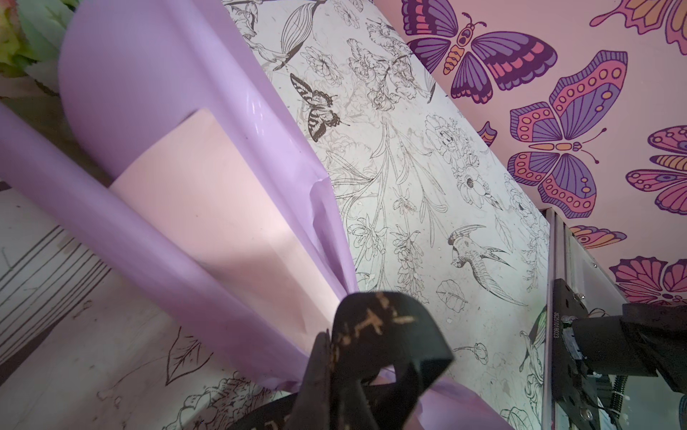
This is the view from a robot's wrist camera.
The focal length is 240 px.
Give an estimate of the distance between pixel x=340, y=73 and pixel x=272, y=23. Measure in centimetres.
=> About 10.3cm.
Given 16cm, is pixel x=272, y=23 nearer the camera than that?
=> No.
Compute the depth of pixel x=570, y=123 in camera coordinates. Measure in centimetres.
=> About 46.6cm.
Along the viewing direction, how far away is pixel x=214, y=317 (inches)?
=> About 4.3in.
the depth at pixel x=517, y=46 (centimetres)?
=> About 46.0cm.
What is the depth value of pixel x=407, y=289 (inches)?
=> About 9.6in.
